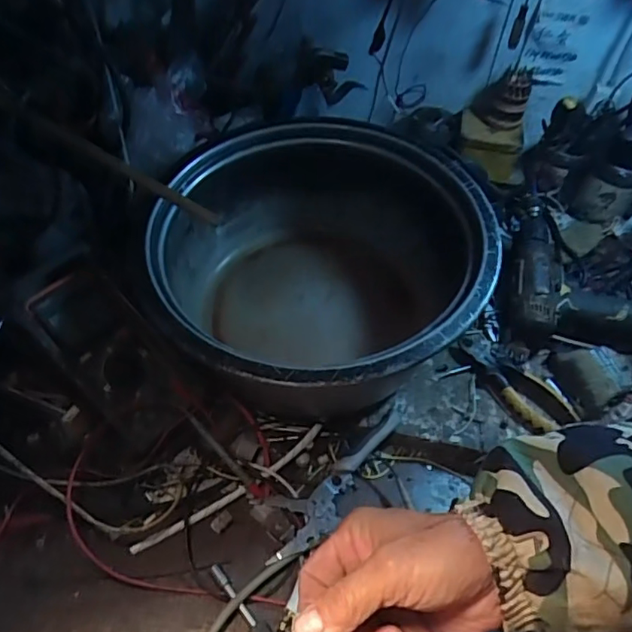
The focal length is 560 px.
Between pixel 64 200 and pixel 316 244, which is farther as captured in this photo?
pixel 316 244

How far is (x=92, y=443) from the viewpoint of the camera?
0.57 meters

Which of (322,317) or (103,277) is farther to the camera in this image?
(322,317)

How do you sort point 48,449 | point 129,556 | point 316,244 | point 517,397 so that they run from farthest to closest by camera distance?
point 316,244 > point 517,397 > point 48,449 > point 129,556

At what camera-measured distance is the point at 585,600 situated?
0.941ft

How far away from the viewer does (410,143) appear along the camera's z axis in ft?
2.13

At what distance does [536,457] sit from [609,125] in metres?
0.67

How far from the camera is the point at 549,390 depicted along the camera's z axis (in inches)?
25.77

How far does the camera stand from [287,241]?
75.3 centimetres

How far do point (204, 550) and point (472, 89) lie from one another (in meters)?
0.77

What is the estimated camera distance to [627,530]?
0.968ft

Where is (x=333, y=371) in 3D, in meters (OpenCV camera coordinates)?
(0.015, 0.046, 0.471)

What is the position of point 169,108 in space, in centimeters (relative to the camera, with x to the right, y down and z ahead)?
(-17.4, -24.6, 66.5)

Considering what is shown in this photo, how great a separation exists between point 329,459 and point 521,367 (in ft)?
0.86

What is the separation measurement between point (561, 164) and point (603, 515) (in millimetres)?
690

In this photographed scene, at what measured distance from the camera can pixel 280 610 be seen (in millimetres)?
502

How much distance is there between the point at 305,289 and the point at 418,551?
43.3 centimetres

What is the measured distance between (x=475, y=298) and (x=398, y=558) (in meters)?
0.28

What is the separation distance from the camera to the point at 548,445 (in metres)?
0.34

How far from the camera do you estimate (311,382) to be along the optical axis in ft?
1.53

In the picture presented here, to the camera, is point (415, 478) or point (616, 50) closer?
point (415, 478)

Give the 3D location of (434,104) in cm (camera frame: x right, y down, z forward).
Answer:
(19.2, -34.2, 90.8)

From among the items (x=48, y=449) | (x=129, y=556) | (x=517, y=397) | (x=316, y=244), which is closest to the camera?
(x=129, y=556)
